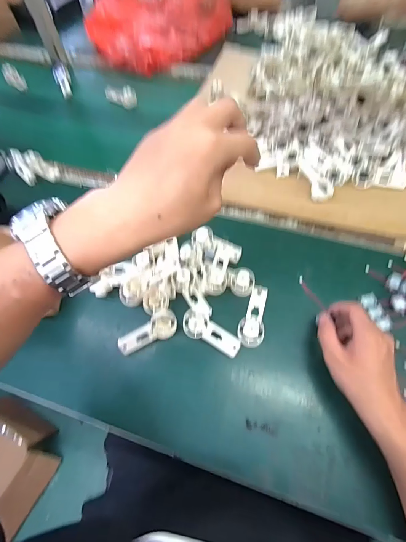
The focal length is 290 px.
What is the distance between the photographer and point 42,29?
84.3cm

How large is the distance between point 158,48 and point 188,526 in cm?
112.3

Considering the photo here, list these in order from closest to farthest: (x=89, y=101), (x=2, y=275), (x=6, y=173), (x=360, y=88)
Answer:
(x=2, y=275), (x=360, y=88), (x=6, y=173), (x=89, y=101)

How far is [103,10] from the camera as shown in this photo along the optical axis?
877mm

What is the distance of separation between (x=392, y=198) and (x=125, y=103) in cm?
68.9

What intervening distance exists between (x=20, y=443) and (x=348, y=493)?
1.101m

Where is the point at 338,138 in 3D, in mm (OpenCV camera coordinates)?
(262, -257, 564)

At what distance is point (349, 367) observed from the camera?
14.02 inches

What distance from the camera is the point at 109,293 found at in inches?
19.84

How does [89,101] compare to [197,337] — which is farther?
[89,101]

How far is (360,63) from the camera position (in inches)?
27.12

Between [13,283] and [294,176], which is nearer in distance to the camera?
[13,283]

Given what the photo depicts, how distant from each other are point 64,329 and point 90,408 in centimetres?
13.5

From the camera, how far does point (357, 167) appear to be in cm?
55.9

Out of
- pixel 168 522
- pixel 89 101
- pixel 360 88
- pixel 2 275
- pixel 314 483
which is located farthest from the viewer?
pixel 89 101

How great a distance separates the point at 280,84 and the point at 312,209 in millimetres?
374

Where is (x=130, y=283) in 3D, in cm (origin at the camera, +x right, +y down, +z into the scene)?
(-11.5, 1.9, 46.5)

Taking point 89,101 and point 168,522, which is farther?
point 89,101

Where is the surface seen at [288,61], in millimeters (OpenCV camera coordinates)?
(218, -533, 741)

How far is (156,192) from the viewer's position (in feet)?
0.705

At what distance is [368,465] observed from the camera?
369mm

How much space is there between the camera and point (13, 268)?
0.689 feet

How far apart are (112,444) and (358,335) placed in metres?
0.524
